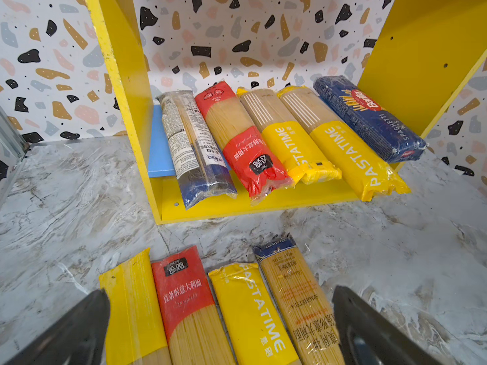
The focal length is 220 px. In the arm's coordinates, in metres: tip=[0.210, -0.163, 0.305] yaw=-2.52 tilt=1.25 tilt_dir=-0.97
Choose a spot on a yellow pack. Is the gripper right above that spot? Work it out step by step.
Yellow pack: at (290, 146)
Spot straight below the gripper: below the image
Offset right in the image ≈ 0.122 m
Offset up in the image ≈ 0.256 m
Image right, in the arm's axes = (cos(yaw), sin(yaw)) = (cos(-2.52), sin(-2.52)) = (-0.813, -0.582)
Image up, in the arm's axes = (-sin(yaw), cos(yaw)) = (0.582, -0.813)
Move = offset right · image right + offset up · image up = 0.122 · (-0.813, -0.582) + 0.256 · (0.582, -0.813) = (0.050, -0.279) m
Goal = tip + move = (0.210, -0.163) + (0.050, -0.279) = (0.260, -0.442) m
Length of the move = √(0.050² + (-0.279)²) = 0.283 m
Lined up (within 0.02 m)? 0.283 ≥ 0.02, so no
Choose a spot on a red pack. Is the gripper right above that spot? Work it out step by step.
Red pack: at (184, 297)
Spot straight below the gripper: below the image
Offset right in the image ≈ -0.042 m
Offset up in the image ≈ 0.091 m
Image right, in the arm's axes = (cos(yaw), sin(yaw)) = (cos(-2.52), sin(-2.52)) = (-0.813, -0.582)
Image up, in the arm's axes = (-sin(yaw), cos(yaw)) = (0.582, -0.813)
Move = offset right · image right + offset up · image up = -0.042 · (-0.813, -0.582) + 0.091 · (0.582, -0.813) = (0.087, -0.050) m
Goal = tip + move = (0.210, -0.163) + (0.087, -0.050) = (0.297, -0.213) m
Length of the move = √(0.087² + (-0.050)²) = 0.100 m
Lined up (within 0.02 m)? 0.100 ≥ 0.02, so no
